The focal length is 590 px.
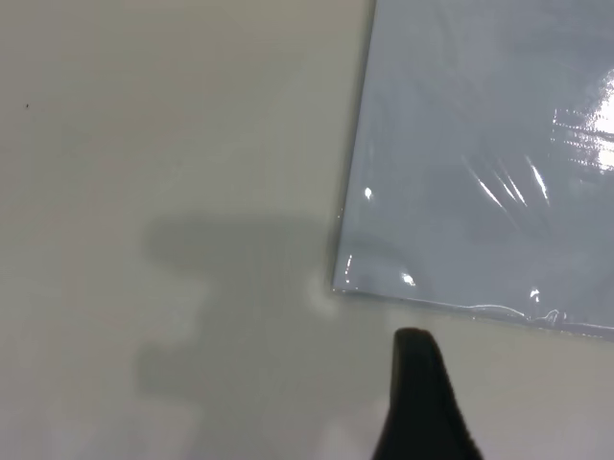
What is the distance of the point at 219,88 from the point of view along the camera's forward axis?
0.330m

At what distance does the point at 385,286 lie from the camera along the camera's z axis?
1.070 feet

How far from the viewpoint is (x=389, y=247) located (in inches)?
12.90

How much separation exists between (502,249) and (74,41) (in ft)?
0.865

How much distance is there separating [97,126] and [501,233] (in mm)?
231

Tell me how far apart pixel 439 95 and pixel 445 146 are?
0.097 ft

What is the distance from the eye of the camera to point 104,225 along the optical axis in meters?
0.319

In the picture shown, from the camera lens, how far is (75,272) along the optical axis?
0.316 metres

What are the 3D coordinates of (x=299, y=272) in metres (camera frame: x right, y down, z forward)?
(-0.008, 0.020, 0.325)

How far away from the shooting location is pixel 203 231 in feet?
1.059

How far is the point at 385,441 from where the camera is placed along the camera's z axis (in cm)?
8.6

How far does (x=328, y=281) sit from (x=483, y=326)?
0.090 metres

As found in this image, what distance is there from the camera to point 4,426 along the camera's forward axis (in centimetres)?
30.6

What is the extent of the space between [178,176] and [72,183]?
0.184 feet

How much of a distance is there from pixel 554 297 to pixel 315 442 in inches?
6.11

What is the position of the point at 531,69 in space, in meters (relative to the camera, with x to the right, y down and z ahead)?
(0.124, -0.096, 0.339)

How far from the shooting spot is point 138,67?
1.073ft

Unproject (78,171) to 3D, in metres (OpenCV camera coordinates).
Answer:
(-0.127, -0.036, 0.320)
